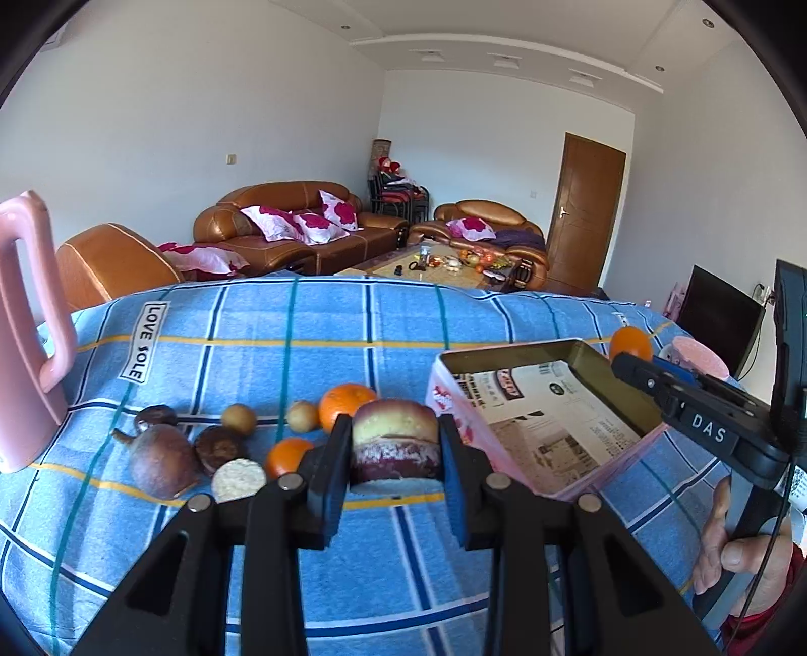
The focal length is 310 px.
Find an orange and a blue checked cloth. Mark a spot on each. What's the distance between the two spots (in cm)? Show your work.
Orange: at (346, 397), depth ≈ 21.3 cm
Blue checked cloth: at (393, 586), depth ≈ 12.7 cm
Difference in the image plane ≈ 9.7 cm
Depth difference = 21.3 - 12.7 = 8.6 cm
Total distance = √(difference in the image plane² + depth difference²) = √(9.7² + 8.6²) = 13.0 cm
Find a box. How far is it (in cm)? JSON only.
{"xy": [589, 367], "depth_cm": 30.3}
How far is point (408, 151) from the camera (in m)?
3.717
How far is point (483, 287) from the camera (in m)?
1.594
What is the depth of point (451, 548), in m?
0.151
